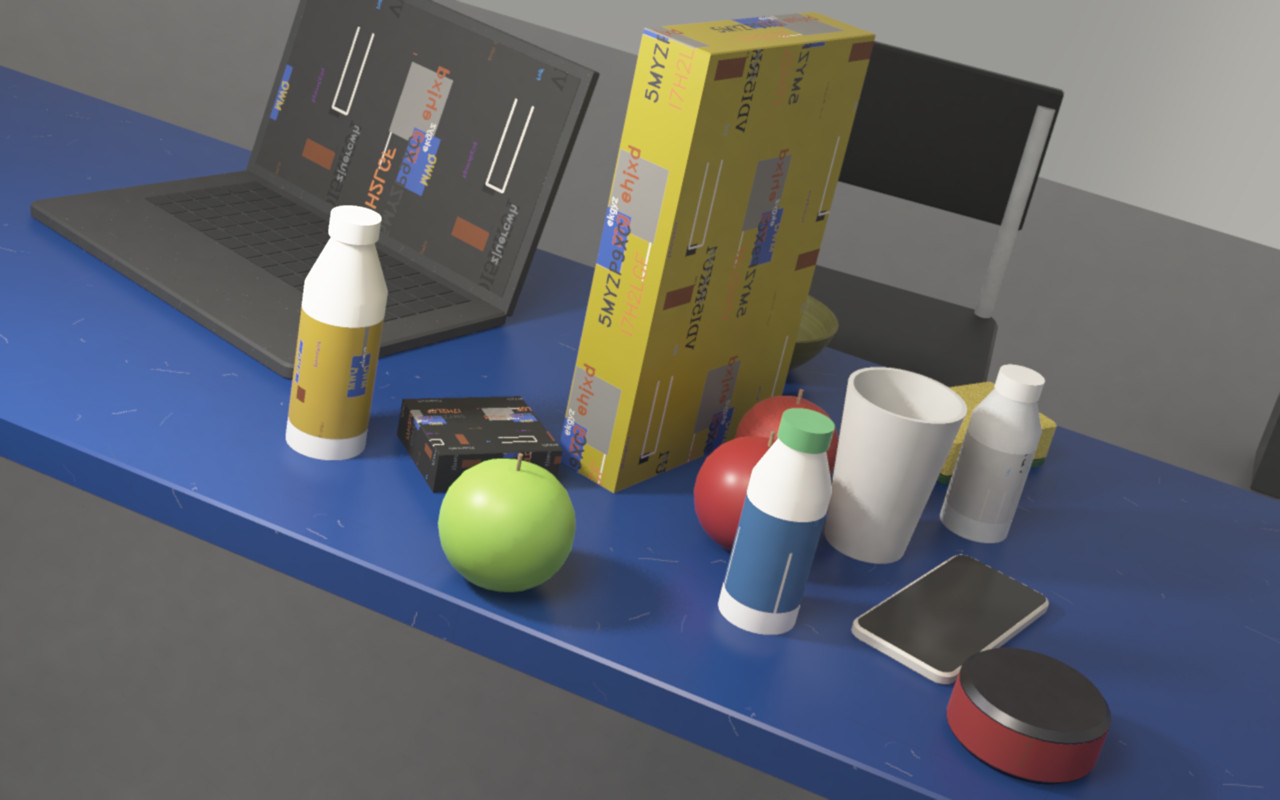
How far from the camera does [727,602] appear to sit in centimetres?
100.9

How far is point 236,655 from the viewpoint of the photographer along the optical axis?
2.385 m

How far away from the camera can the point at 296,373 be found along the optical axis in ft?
3.520

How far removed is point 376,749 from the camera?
7.423 feet

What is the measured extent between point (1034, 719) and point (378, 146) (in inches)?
29.30

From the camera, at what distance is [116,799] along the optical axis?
2080 mm

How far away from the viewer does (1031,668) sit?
0.961 m

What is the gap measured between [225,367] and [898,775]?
542 millimetres

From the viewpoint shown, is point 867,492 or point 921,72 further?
point 921,72

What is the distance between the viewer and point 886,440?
106.0 centimetres

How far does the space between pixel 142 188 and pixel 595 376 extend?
0.502m

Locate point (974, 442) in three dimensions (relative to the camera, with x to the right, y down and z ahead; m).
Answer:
(0.222, 0.028, 1.143)

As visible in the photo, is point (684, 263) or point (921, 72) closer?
point (684, 263)

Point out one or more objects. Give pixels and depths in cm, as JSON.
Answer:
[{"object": "can", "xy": [1028, 715], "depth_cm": 91.8}, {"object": "phone", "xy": [949, 617], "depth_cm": 104.7}]

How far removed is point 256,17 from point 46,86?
3.848 m

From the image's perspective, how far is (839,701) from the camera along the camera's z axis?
957 mm

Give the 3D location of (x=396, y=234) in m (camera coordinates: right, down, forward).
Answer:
(-0.196, -0.133, 1.386)

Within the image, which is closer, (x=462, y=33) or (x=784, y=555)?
(x=784, y=555)
